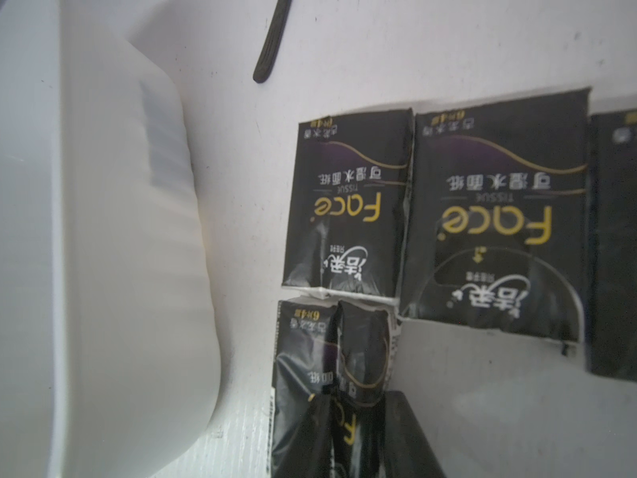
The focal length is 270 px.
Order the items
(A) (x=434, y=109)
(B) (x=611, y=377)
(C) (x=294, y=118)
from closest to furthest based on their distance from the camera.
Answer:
(B) (x=611, y=377) < (A) (x=434, y=109) < (C) (x=294, y=118)

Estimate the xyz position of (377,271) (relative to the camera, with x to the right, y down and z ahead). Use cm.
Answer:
(1.9, 1.0, 8.5)

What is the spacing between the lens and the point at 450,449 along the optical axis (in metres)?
0.088

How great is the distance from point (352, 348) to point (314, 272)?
27mm

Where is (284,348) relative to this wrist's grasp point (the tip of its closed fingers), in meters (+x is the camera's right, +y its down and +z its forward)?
(-0.021, -0.018, 0.001)

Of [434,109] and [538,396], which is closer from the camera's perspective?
[538,396]

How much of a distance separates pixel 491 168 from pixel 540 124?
0.053 feet

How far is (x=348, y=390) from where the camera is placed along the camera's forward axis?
8.2cm

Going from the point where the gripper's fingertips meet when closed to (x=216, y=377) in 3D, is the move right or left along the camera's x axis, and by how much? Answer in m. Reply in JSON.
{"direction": "left", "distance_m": 0.058}

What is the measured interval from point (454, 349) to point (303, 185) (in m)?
0.078

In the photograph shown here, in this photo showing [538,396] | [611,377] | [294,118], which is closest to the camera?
[611,377]

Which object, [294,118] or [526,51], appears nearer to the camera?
[526,51]

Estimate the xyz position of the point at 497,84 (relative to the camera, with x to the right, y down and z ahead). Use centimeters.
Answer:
(6.7, -5.4, 9.8)

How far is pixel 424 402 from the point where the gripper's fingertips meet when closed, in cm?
2.9

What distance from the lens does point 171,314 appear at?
0.370 feet

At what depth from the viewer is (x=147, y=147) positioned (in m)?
0.129

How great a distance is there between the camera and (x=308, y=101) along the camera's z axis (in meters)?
0.135

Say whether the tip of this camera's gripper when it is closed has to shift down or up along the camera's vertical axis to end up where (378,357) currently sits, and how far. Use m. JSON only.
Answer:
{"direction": "up", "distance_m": 0.019}

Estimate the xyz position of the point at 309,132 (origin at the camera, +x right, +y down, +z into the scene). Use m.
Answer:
(-0.003, -0.038, 0.105)

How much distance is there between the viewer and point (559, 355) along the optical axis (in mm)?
79

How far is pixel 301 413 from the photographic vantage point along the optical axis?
87 mm

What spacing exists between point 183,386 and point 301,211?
0.271ft

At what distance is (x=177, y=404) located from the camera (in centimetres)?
10.8

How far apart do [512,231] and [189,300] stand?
12.7 cm

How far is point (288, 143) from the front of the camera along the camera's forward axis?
13.7cm

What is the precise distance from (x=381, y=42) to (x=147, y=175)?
0.389 feet
